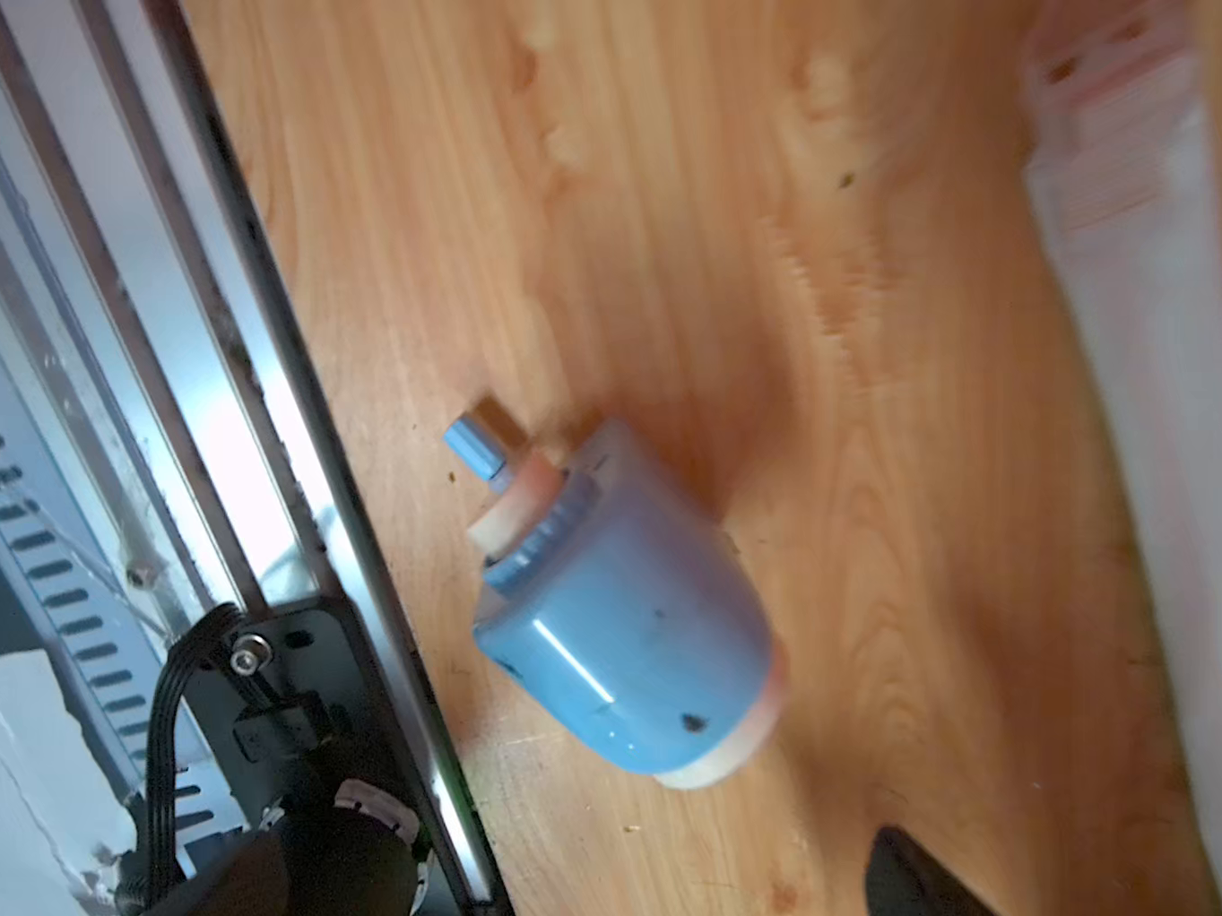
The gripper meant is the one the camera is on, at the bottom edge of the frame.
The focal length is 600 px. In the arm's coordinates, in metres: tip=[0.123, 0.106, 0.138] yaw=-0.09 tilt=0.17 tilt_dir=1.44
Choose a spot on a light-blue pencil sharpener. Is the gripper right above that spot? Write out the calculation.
Light-blue pencil sharpener: pixel (621, 617)
Where the gripper would land: (561, 709)
Offset right in the image ~ 0.013 m
Offset up in the image ~ 0.020 m
Image right, in the arm's axes = (cos(yaw), sin(yaw)) = (cos(-0.09), sin(-0.09)) = (0.996, -0.090)
Image up, in the arm's axes = (-sin(yaw), cos(yaw)) = (0.090, 0.996)
Move = offset right * image right + offset up * image up = 0.013 * (0.996, -0.090) + 0.020 * (0.090, 0.996) = (0.015, 0.019) m
New position = tip + move = (0.123, 0.106) + (0.015, 0.019) = (0.138, 0.125) m
Length of the move = sqrt(0.015**2 + 0.019**2) = 0.024 m
Lined up (within 0.02 m)? 0.024 >= 0.02, so no
